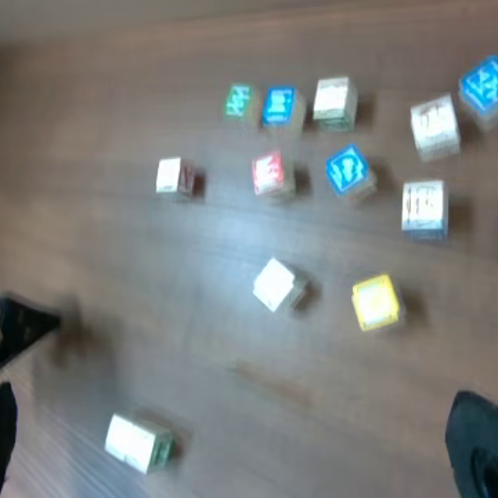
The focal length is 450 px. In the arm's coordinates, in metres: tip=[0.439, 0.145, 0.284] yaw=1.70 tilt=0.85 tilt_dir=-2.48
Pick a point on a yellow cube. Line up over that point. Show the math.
Yellow cube: pixel (375, 303)
Where the gripper would land: (423, 386)
Gap right in the image ~ -0.026 m
Gap up in the image ~ 0.060 m
Image right, in the arm's axes = (cos(yaw), sin(yaw)) = (cos(1.70), sin(1.70)) = (-0.129, 0.992)
Image up, in the arm's axes = (-sin(yaw), cos(yaw)) = (-0.992, -0.129)
Move = gap right * image right + gap up * image up = -0.026 * (-0.129, 0.992) + 0.060 * (-0.992, -0.129) = (-0.056, -0.034) m
Goal = tip + move = (0.439, 0.145) + (-0.056, -0.034) = (0.383, 0.111) m
Distance to move = sqrt((-0.056)**2 + (-0.034)**2) = 0.066 m
Lined up already (within 0.02 m)? 0.066 >= 0.02, so no
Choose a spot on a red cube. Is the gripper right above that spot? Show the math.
Red cube: pixel (271, 172)
Where the gripper would land: (423, 386)
Gap right in the image ~ -0.111 m
Gap up in the image ~ 0.190 m
Image right, in the arm's axes = (cos(yaw), sin(yaw)) = (cos(1.70), sin(1.70)) = (-0.129, 0.992)
Image up, in the arm's axes = (-sin(yaw), cos(yaw)) = (-0.992, -0.129)
Move = gap right * image right + gap up * image up = -0.111 * (-0.129, 0.992) + 0.190 * (-0.992, -0.129) = (-0.174, -0.135) m
Goal = tip + move = (0.439, 0.145) + (-0.174, -0.135) = (0.265, 0.010) m
Distance to move = sqrt((-0.174)**2 + (-0.135)**2) = 0.220 m
Lined up (within 0.02 m)? 0.220 >= 0.02, so no
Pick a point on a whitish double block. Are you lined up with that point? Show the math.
Whitish double block: pixel (141, 443)
Where the gripper would land: (423, 386)
Gap right in the image ~ -0.254 m
Gap up in the image ~ -0.058 m
Image right, in the arm's axes = (cos(yaw), sin(yaw)) = (cos(1.70), sin(1.70)) = (-0.129, 0.992)
Image up, in the arm's axes = (-sin(yaw), cos(yaw)) = (-0.992, -0.129)
Move = gap right * image right + gap up * image up = -0.254 * (-0.129, 0.992) + (-0.058) * (-0.992, -0.129) = (0.090, -0.244) m
Goal = tip + move = (0.439, 0.145) + (0.090, -0.244) = (0.529, -0.099) m
Distance to move = sqrt(0.090**2 + (-0.244)**2) = 0.260 m
Lined up (within 0.02 m)? 0.260 >= 0.02, so no
